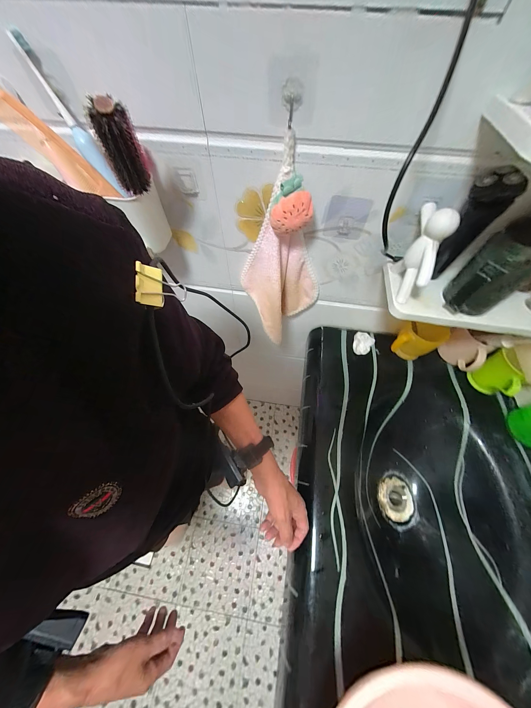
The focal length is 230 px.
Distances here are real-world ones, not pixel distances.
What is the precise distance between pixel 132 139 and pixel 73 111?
157mm

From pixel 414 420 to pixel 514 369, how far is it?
224 millimetres

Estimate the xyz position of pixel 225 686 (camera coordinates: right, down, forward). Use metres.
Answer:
(-0.146, 1.209, 0.832)

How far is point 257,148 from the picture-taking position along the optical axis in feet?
1.07

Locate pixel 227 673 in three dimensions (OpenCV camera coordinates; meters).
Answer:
(-0.141, 1.184, 0.847)

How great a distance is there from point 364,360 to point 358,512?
0.34 meters

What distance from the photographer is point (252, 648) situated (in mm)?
880

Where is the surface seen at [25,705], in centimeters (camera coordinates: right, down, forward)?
(-28.4, 41.6, 27.1)

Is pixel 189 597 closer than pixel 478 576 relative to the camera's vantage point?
No

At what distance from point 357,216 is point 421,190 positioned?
9.0cm

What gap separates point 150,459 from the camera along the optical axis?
14.36 inches

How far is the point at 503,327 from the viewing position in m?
0.37

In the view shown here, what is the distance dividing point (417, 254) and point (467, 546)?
58.1 centimetres

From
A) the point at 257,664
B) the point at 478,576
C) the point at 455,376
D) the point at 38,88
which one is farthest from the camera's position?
the point at 257,664

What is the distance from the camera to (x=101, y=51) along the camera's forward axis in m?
0.33

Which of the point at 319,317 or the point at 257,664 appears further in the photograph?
the point at 257,664

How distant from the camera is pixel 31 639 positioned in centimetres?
29.8

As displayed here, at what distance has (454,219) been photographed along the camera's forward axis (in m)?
0.30

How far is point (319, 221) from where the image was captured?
1.317ft

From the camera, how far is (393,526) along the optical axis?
532 millimetres

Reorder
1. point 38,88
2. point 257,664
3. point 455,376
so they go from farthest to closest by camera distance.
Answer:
1. point 257,664
2. point 455,376
3. point 38,88

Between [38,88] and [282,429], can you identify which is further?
[282,429]

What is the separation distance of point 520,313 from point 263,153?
487 mm
